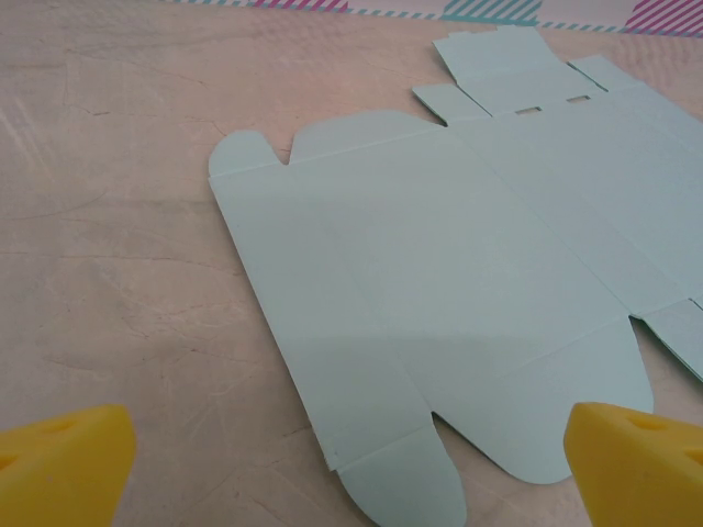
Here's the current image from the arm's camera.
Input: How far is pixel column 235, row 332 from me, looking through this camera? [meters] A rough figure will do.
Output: 0.17 meters
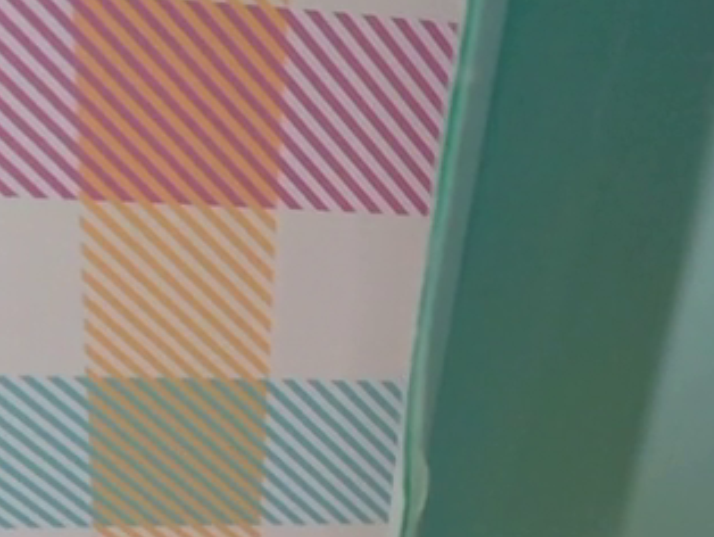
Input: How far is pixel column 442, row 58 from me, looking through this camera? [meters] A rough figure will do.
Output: 0.40 meters
